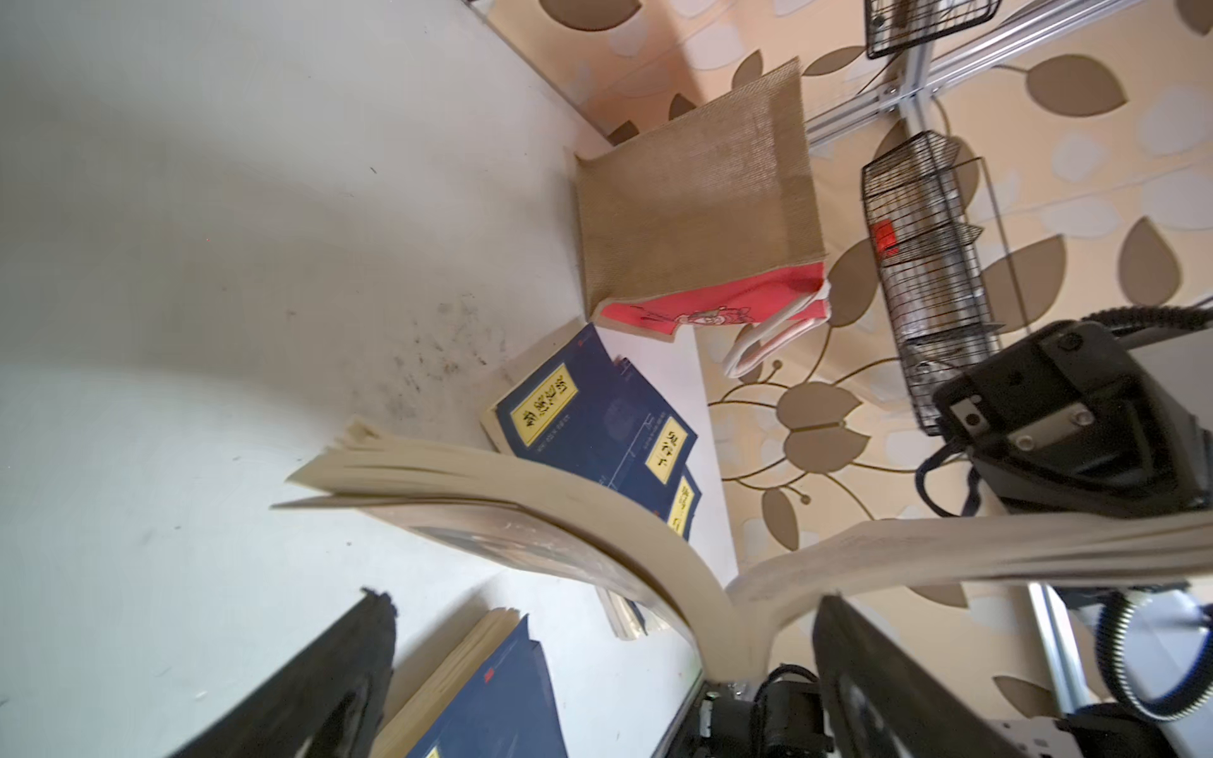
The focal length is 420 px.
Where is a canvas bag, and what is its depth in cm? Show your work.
Position in the image: (697, 203)
Opposite edges: (581, 241), (817, 210)
Span in the image = √((817 - 581)² + (241 - 210)²) = 238 px
Actual span ≈ 23.7 cm
Distance from the camera = focal length × actual span / span in the image = 420 × 23.7 / 238 = 41.8 cm
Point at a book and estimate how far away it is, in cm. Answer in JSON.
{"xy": [482, 709], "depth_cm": 23.7}
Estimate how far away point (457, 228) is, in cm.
33.4
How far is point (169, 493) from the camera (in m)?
0.17
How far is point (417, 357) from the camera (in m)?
0.28
